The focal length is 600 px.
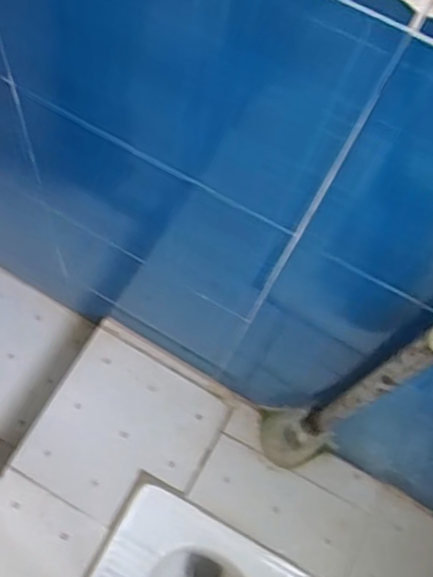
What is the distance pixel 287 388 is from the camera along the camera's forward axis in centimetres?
112.2

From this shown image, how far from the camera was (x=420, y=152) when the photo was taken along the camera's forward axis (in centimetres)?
42.6

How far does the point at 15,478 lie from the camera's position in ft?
3.36

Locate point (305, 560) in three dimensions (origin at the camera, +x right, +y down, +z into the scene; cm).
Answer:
(15.6, 49.0, 107.7)

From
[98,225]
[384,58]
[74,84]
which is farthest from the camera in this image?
[98,225]

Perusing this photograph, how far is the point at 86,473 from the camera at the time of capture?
1.06 meters

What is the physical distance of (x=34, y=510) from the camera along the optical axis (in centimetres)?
101.4

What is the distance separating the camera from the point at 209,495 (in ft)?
3.57

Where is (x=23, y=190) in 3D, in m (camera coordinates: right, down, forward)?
(-0.276, -0.139, 0.827)

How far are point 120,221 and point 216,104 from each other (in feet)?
1.02

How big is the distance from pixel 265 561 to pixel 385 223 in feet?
2.52

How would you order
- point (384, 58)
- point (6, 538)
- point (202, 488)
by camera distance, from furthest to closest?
point (202, 488)
point (6, 538)
point (384, 58)

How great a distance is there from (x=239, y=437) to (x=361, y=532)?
0.911ft

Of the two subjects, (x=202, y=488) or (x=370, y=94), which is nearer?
(x=370, y=94)

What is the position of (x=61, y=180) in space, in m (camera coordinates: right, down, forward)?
(-0.199, -0.136, 0.745)

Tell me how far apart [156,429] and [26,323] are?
1.283 feet

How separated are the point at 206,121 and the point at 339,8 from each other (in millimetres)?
173

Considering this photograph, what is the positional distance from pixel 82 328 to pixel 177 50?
89.9 cm

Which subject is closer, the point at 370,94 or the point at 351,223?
the point at 370,94

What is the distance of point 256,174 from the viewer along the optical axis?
54.5 centimetres

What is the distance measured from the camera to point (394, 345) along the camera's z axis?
2.219 feet

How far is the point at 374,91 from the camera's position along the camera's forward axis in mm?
405

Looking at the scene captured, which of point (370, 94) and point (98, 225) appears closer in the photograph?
point (370, 94)
